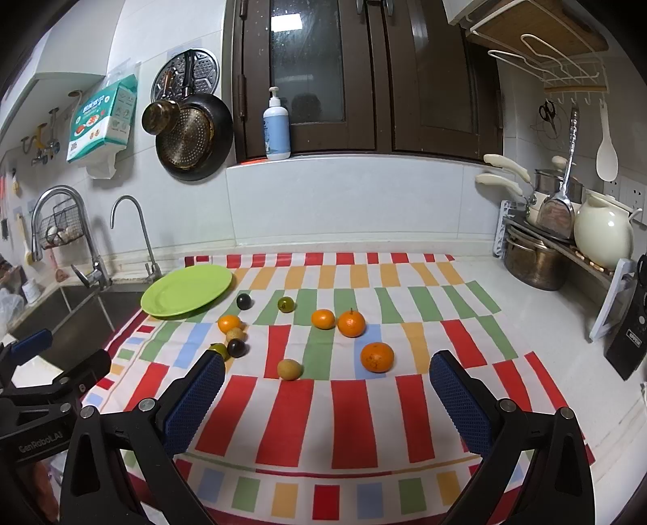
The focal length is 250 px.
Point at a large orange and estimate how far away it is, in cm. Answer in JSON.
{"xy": [376, 356], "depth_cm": 28.1}
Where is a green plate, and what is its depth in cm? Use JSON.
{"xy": [182, 290], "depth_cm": 49.1}
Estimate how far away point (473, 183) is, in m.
0.529
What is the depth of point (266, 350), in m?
0.336
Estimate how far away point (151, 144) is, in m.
0.474
